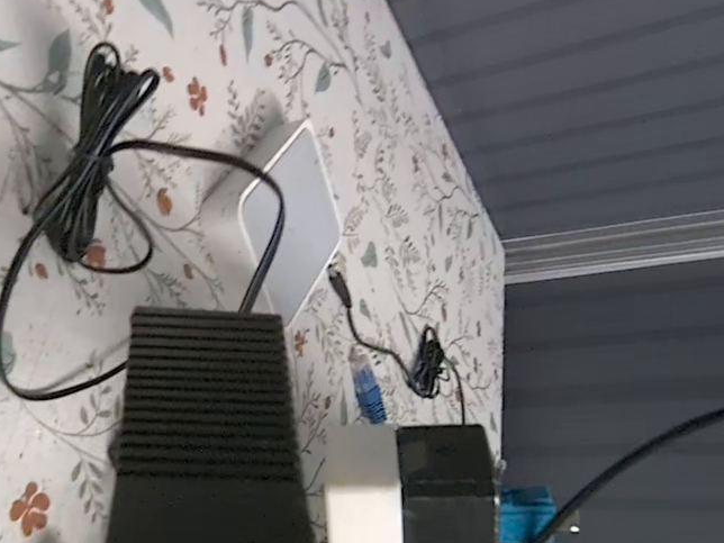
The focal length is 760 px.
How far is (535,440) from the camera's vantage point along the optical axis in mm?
930

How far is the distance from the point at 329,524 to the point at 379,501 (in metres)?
0.016

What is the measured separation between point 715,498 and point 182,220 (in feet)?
2.316

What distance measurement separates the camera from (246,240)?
13.61 inches

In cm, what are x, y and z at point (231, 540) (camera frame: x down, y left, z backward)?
(2.8, 1.5, -8.2)

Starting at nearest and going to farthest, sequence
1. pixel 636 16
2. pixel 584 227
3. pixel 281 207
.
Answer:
pixel 281 207 → pixel 636 16 → pixel 584 227

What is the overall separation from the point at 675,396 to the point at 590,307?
5.34 inches

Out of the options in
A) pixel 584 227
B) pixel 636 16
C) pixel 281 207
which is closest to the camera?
pixel 281 207

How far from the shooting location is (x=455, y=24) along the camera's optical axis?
723mm

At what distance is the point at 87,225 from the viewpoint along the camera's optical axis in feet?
0.857

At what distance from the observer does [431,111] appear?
0.722 meters

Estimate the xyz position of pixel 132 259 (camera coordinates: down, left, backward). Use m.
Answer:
(-0.004, 0.095, -0.299)

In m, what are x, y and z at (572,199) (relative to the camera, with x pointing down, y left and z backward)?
(-0.070, -0.226, -0.947)

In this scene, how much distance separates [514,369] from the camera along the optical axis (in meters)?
0.981

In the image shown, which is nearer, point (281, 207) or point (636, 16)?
point (281, 207)

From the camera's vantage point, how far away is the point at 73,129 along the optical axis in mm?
274

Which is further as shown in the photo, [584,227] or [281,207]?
[584,227]

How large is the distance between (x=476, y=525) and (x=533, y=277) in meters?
0.828

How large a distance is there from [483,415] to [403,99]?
322mm

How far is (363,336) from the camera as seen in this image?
0.523 m

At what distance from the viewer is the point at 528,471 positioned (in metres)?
0.916

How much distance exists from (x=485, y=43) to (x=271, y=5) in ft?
1.116
